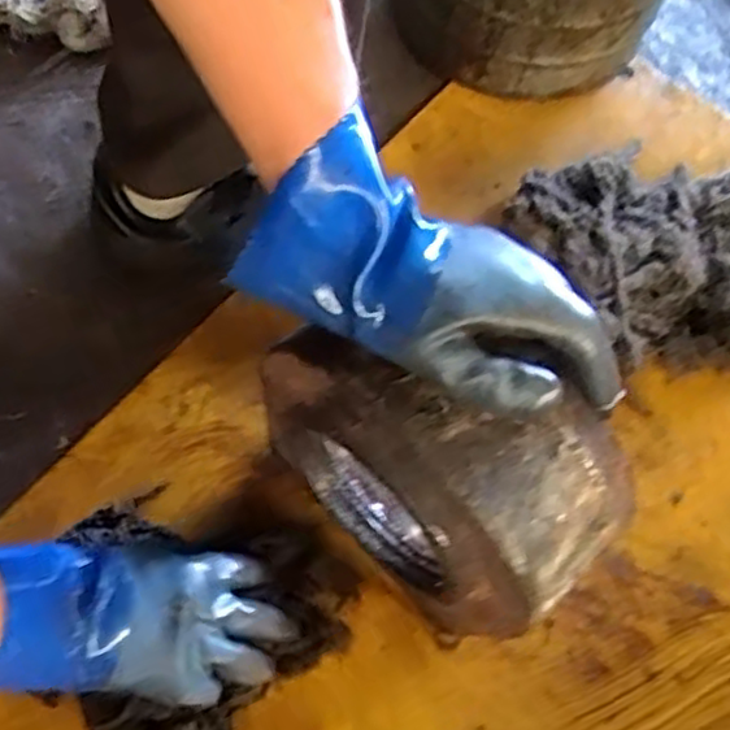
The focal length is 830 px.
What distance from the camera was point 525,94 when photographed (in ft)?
2.533

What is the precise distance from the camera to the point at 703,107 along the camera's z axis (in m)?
0.788

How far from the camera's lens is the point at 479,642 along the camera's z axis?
2.029 ft

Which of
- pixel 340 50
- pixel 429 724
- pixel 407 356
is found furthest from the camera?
pixel 429 724

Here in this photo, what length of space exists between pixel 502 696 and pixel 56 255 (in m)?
0.497

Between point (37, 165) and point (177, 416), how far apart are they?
27.6 centimetres

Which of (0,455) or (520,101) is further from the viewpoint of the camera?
(520,101)

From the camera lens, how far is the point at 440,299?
0.418 m

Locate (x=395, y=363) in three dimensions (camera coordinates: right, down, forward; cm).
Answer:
(1.4, 0.0, 43.1)

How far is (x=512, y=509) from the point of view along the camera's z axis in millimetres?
427

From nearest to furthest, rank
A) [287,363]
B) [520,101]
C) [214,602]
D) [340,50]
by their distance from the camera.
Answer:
[340,50] < [287,363] < [214,602] < [520,101]

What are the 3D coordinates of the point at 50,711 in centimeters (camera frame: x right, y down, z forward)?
(-22.4, 24.7, 55.6)

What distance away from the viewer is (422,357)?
422mm

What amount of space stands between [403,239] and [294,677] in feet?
1.101

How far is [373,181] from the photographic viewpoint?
0.404 meters

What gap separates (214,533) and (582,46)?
497 millimetres

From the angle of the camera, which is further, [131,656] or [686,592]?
[686,592]

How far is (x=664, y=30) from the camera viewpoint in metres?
0.816

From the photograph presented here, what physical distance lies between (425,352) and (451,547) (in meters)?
0.110

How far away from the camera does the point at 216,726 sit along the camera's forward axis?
548mm

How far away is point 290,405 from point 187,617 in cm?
15.0

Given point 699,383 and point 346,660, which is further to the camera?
point 699,383

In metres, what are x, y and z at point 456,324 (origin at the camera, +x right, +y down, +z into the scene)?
(0.043, -0.019, 0.417)
